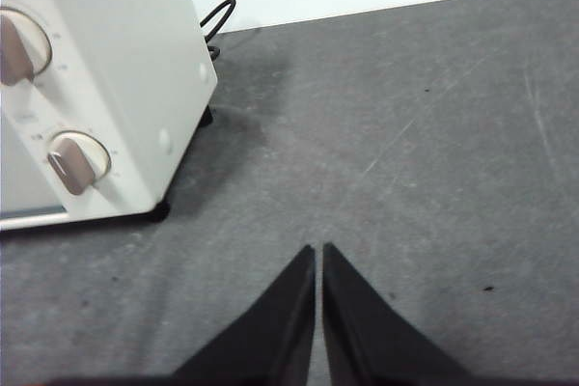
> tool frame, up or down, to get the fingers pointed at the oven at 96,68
Up.
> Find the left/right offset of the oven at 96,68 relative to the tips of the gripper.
Left: 125 mm.
